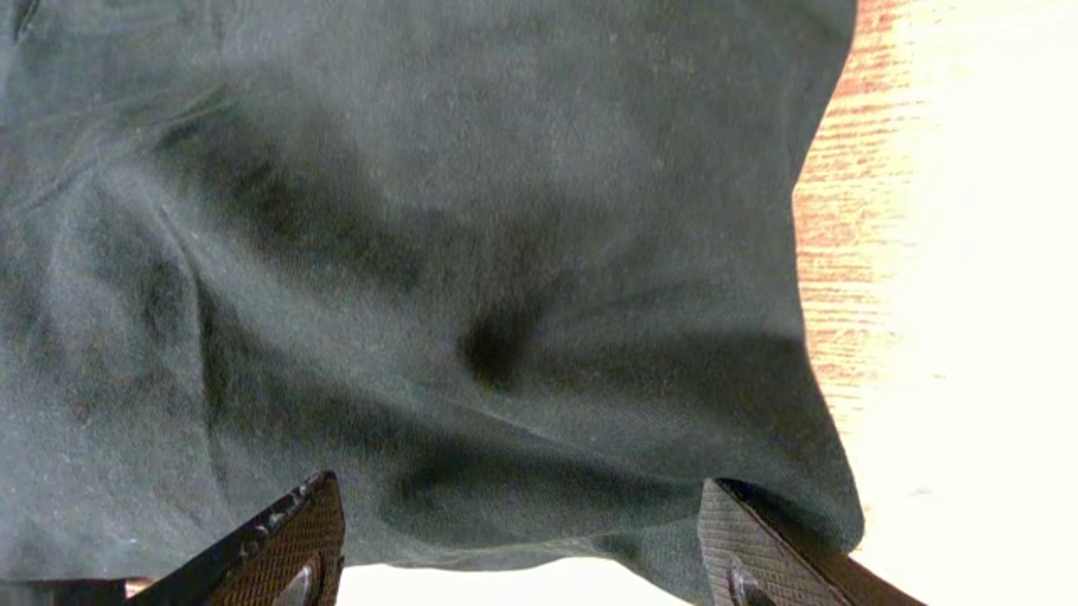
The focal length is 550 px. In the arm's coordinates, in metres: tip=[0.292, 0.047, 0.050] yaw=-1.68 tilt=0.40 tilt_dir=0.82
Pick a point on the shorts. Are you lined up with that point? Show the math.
Shorts: pixel (472, 253)
Going straight down, the gripper lands at: (596, 401)
Offset right in the image: about -0.038 m
Offset up in the image: about 0.036 m
Image right, in the arm's axes = (cos(yaw), sin(yaw)) = (cos(-1.68), sin(-1.68)) = (-0.109, -0.994)
Image up, in the arm's axes = (-sin(yaw), cos(yaw)) = (0.994, -0.109)
Move = offset right * image right + offset up * image up = -0.038 * (-0.109, -0.994) + 0.036 * (0.994, -0.109) = (0.040, 0.034) m
New position = tip + move = (0.292, 0.047) + (0.040, 0.034) = (0.332, 0.081) m
Length of the move = sqrt(0.040^2 + 0.034^2) = 0.052 m
Lined up (within 0.02 m)? 0.052 >= 0.02, so no
